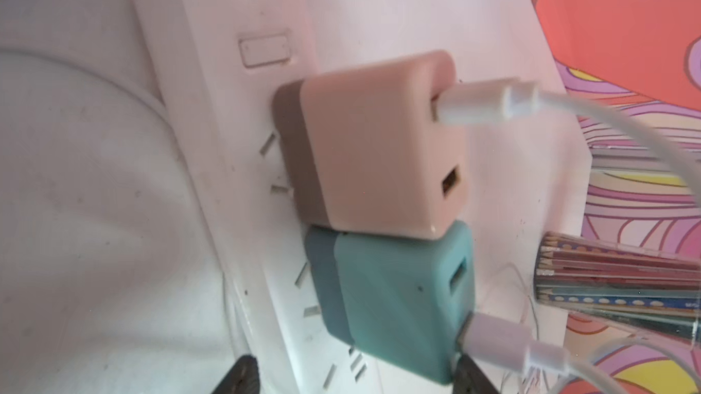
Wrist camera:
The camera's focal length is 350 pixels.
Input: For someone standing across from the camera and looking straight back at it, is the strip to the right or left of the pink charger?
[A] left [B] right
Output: [B] right
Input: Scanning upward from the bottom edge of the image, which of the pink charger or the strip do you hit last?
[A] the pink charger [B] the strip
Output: [B] the strip
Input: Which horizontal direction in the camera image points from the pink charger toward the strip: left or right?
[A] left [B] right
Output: [A] left
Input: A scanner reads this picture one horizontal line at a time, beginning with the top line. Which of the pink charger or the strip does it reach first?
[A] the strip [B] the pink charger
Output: [A] the strip
